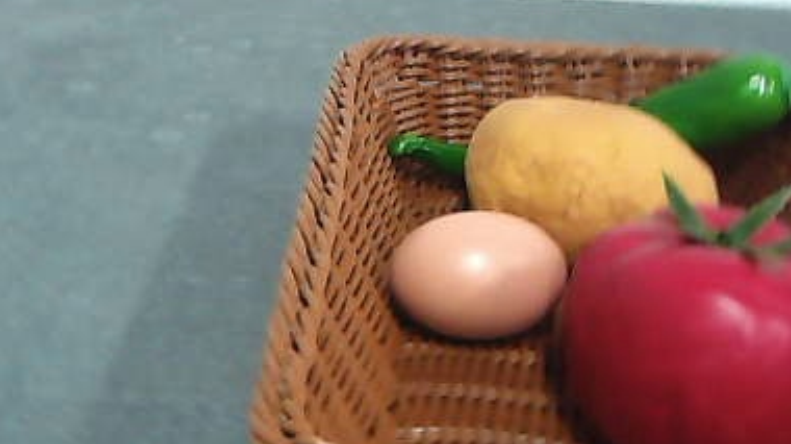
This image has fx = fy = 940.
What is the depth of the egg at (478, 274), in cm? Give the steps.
Physical size ≈ 4.3 cm
Edge pixels: (478, 211), (478, 340)
Apparent size = 340 − 211 = 129 px
Depth = focal length × physical size / apparent size = 940 × 4.3 / 129 = 31.3 cm
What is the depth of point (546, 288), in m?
0.312
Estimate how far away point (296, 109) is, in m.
0.514
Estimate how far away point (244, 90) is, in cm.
53.4
